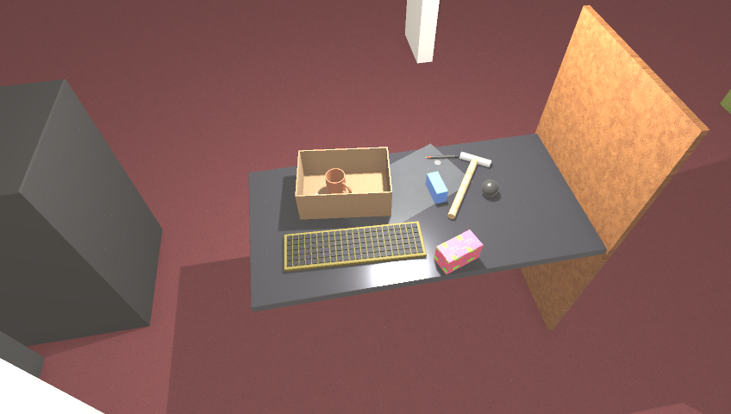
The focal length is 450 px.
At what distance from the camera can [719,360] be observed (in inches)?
69.37

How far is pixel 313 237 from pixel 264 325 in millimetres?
681

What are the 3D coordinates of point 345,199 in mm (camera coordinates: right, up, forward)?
(-63, 23, 1394)

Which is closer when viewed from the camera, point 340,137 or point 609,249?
point 609,249

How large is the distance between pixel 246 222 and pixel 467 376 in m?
1.250

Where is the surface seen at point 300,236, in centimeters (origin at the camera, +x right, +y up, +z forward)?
(-20.5, -9.4, 140.4)

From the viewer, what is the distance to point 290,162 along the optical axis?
2469 mm

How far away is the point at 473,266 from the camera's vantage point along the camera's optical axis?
4.417ft

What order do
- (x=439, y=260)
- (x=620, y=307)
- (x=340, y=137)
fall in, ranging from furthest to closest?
(x=340, y=137)
(x=620, y=307)
(x=439, y=260)

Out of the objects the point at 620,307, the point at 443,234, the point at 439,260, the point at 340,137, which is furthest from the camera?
the point at 340,137

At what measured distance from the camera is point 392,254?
53.65 inches

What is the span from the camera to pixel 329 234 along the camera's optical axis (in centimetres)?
140.8

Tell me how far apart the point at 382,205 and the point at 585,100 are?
0.707 meters

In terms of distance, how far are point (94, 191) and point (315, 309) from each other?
958 mm

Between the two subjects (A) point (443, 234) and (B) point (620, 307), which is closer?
(A) point (443, 234)

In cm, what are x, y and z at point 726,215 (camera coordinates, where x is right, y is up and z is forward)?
(178.2, -4.0, 220.1)

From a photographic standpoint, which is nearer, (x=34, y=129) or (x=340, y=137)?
(x=34, y=129)

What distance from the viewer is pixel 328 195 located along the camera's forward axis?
4.510ft

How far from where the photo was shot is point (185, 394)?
5.625ft

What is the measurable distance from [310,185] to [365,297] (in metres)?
0.649

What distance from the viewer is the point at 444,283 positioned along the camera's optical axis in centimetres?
199.3

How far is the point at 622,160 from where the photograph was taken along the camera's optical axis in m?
1.249

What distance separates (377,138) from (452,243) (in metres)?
1.372
